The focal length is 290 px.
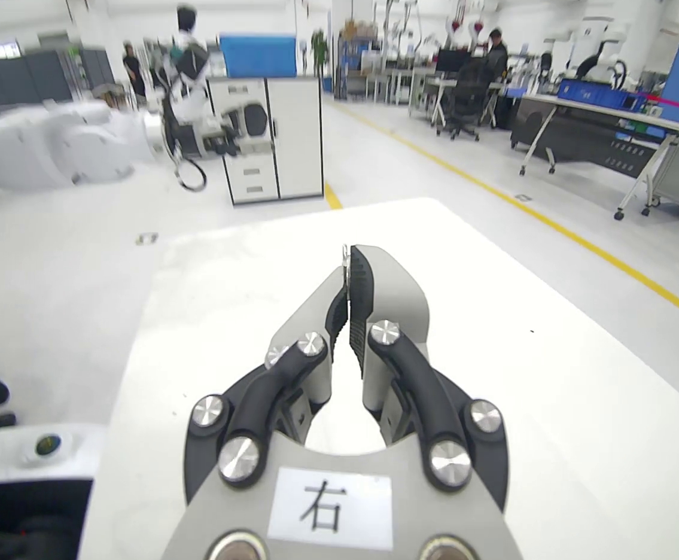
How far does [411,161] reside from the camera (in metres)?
3.312

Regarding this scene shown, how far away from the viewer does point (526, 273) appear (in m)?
0.450

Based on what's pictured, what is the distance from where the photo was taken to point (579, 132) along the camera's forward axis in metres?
2.470

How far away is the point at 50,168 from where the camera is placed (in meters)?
2.562

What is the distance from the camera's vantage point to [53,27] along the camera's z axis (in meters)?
3.890

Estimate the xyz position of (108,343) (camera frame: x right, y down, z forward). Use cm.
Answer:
(-107.5, 29.8, 127.1)

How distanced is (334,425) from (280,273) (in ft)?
0.876

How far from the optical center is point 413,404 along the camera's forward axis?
0.074 m

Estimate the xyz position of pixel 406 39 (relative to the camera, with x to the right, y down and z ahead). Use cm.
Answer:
(136.8, -482.6, 534.8)

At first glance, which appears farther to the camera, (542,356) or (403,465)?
(542,356)

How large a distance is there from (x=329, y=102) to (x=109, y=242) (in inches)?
207.22

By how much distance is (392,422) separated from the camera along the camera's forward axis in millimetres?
86

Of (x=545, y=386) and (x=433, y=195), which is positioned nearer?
(x=545, y=386)

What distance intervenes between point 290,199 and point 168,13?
5222 mm

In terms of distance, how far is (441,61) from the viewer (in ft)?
13.584

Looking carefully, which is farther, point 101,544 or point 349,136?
point 349,136

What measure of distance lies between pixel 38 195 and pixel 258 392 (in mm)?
4386
